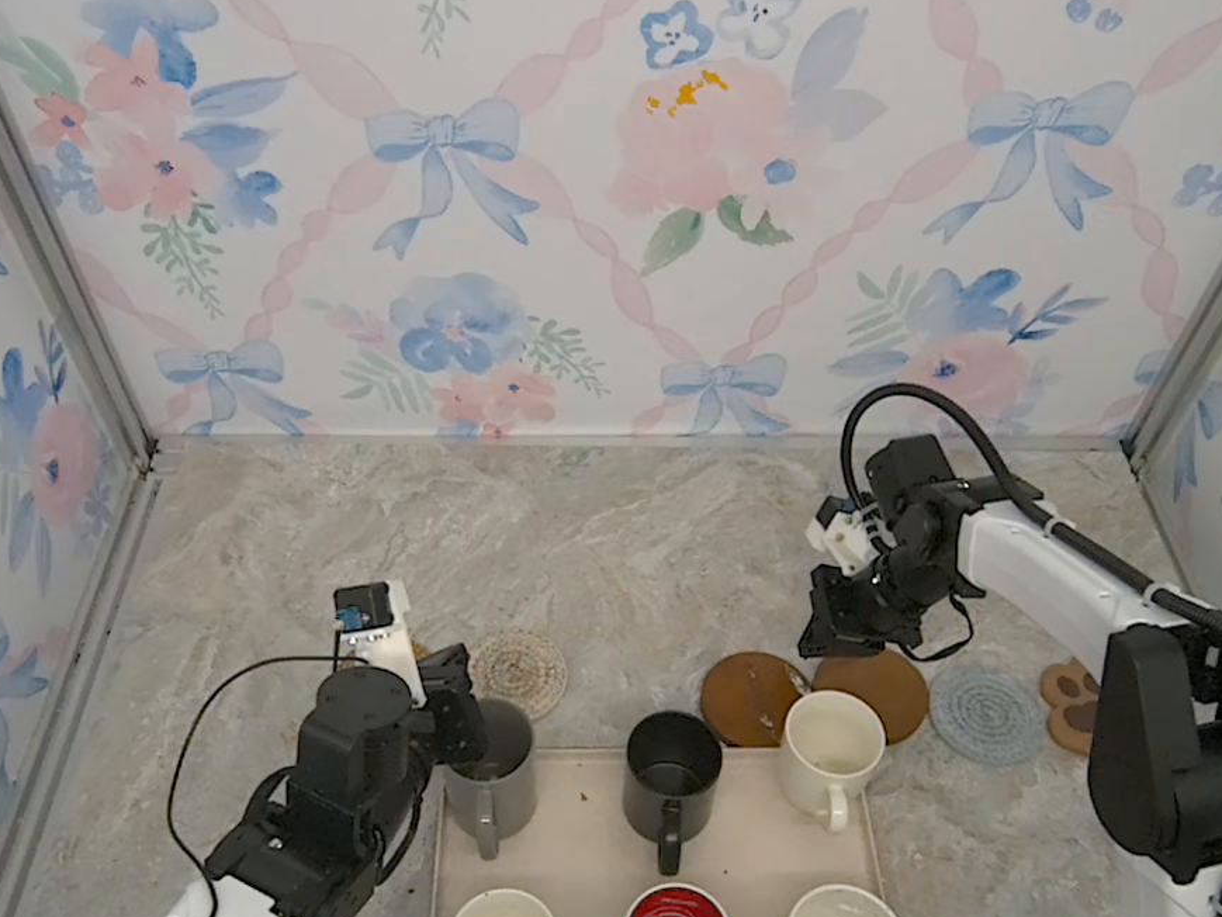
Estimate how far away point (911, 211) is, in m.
1.040
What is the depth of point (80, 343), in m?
1.108
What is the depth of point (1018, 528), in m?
0.703
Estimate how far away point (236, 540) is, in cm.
114.0
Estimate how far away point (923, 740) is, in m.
0.993
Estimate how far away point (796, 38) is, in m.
0.914
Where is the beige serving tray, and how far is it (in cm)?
(760, 853), 91.8 cm
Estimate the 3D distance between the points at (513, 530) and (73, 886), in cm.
53.9
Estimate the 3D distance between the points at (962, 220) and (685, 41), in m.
0.340
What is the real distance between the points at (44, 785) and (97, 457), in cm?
39.0
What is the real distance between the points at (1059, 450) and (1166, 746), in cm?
75.2
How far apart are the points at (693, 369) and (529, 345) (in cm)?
18.8
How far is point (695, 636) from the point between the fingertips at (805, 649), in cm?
12.3
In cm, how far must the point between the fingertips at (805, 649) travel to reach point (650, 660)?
15.5
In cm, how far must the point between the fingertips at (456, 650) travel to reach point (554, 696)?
20.5
